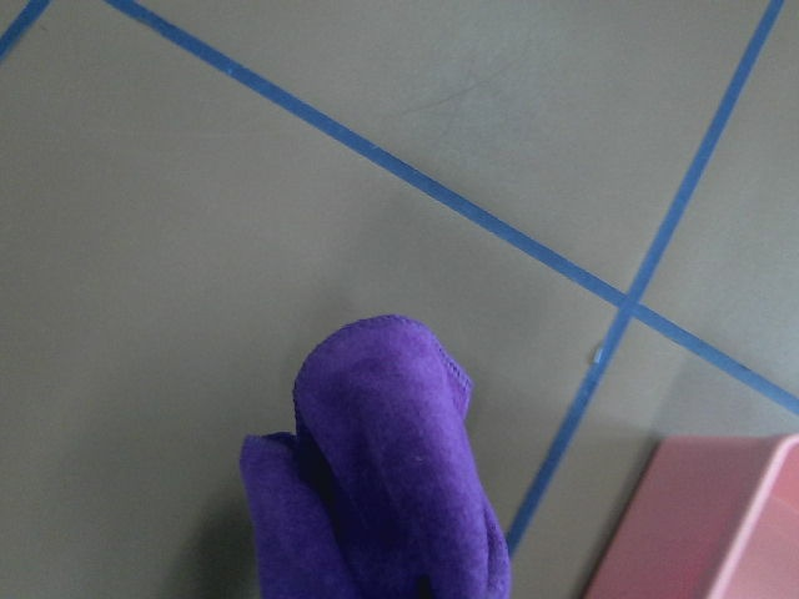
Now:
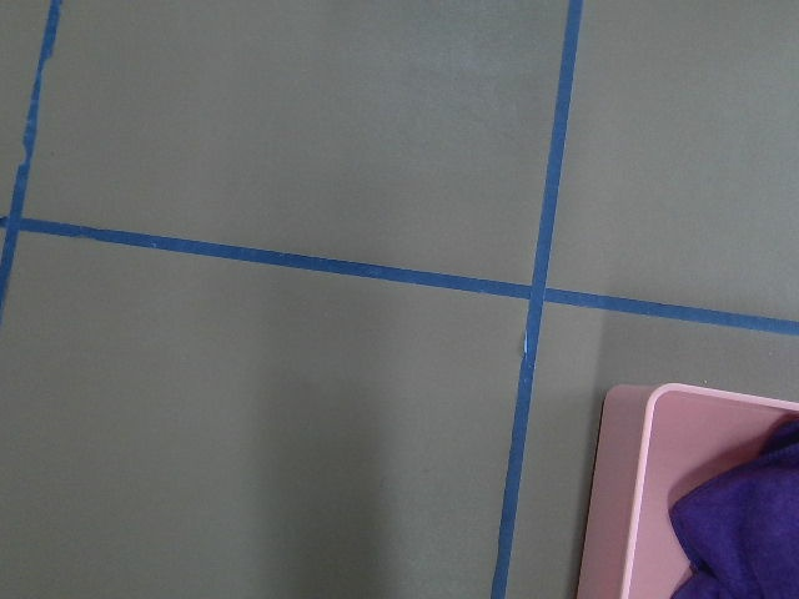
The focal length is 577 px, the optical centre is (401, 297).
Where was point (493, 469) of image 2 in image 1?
[516, 478]
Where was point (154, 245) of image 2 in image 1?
[229, 70]
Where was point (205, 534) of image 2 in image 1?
[147, 433]
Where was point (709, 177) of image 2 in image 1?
out of view
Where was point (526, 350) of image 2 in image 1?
[596, 360]
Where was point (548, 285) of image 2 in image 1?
[643, 300]
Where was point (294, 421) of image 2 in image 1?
[312, 337]
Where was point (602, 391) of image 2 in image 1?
[658, 435]
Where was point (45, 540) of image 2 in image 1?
out of view
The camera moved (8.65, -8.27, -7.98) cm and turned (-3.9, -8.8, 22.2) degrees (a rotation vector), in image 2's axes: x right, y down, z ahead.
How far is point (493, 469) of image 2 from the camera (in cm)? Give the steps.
Match in image 1: (516, 478)
Lens distortion: small
Without the rotation = (516, 478) rotated by (3.9, 8.8, -22.2) degrees = (663, 369)
Parallax in x = 663 - 493 = 170 px
Pixels from centre = 663 - 401 = 262 px
Depth = (focal length * move right - pixels from centre * move ahead) / parallax = (577 * 8.65 - 262 * (-7.98)) / 170 = (4991.05 - (-2090.76)) / 170 = 7081.81 / 170 = 41.7 cm
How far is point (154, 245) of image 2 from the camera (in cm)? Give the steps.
Match in image 1: (229, 70)
Lens distortion: small
Without the rotation = (229, 70) rotated by (3.9, 8.8, -22.2) degrees = (239, 100)
Parallax in y = 100 - 245 = -145 px
Pixels from centre = 100 - 297 = -197 px
Depth = (focal length * move down - pixels from centre * move ahead) / parallax = (577 * (-8.27) - (-197) * (-7.98)) / (-145) = (-4771.79 - 1572.06) / (-145) = -6343.85 / (-145) = 43.8 cm
